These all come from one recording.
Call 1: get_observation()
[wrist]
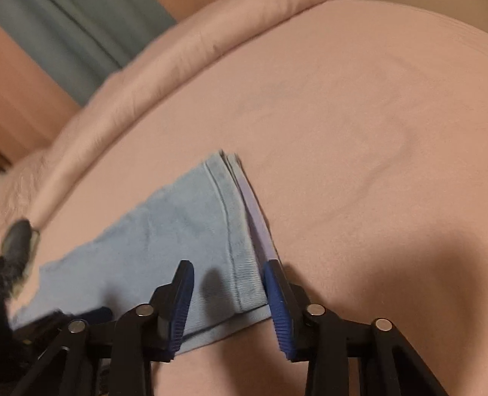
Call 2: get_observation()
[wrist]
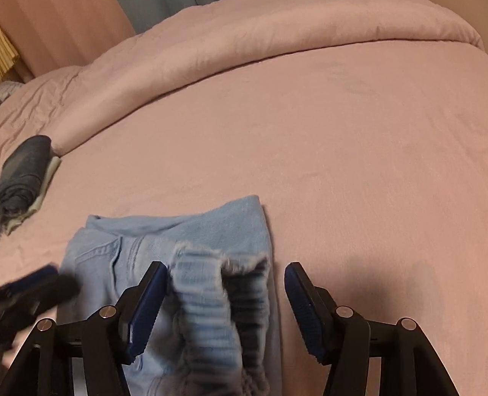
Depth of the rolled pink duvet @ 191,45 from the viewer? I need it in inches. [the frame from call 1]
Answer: around 16 inches
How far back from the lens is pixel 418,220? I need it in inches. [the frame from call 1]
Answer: around 4 inches
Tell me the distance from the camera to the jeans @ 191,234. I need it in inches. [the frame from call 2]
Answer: around 7 inches
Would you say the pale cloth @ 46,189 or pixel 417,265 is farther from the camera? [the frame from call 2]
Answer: the pale cloth @ 46,189
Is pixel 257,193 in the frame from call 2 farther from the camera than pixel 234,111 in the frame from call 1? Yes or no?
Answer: no
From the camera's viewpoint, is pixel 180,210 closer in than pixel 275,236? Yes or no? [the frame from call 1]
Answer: no
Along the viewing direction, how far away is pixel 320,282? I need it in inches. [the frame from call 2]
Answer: around 6 inches
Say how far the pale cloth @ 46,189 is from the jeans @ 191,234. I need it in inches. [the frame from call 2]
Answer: around 19 inches
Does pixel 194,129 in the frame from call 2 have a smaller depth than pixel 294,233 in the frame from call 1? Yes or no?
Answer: no
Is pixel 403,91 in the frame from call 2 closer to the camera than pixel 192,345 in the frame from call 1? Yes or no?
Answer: no
